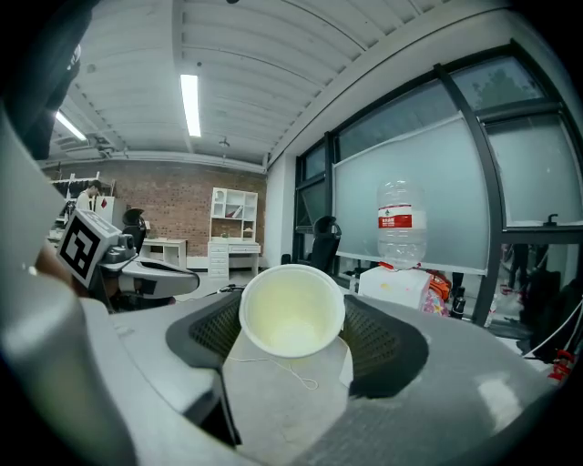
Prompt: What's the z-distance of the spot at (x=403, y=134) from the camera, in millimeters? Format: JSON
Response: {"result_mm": 924}

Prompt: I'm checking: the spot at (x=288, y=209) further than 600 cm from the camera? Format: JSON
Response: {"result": false}

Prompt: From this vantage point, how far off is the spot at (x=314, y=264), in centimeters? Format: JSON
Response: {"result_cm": 92.0}

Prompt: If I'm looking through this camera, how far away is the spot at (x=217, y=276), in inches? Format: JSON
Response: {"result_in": 91.8}

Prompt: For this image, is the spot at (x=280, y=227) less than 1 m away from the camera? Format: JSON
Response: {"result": false}

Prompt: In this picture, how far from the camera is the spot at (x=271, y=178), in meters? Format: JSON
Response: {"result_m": 3.034}

